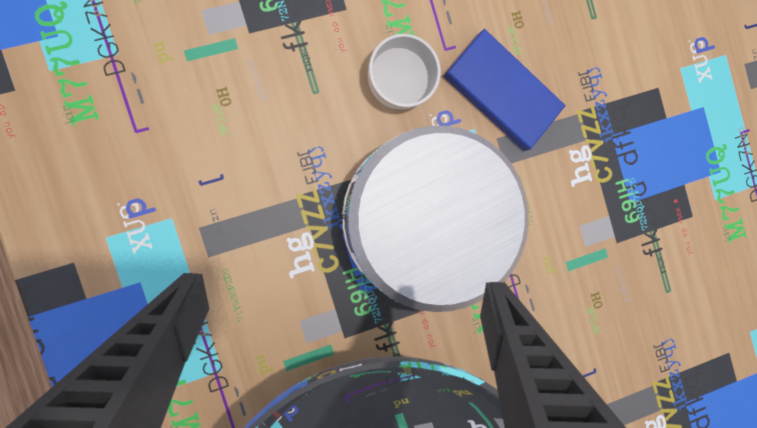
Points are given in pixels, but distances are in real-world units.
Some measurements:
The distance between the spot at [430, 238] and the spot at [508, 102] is 0.087 metres.
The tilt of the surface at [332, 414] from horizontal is 33°.
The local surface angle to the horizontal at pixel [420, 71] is 0°.
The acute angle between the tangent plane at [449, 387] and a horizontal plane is 51°.
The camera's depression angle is 80°.
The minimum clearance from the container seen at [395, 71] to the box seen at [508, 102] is 0.007 metres.
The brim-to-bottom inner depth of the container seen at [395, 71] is 0.013 metres.
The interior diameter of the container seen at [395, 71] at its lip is 0.032 metres.
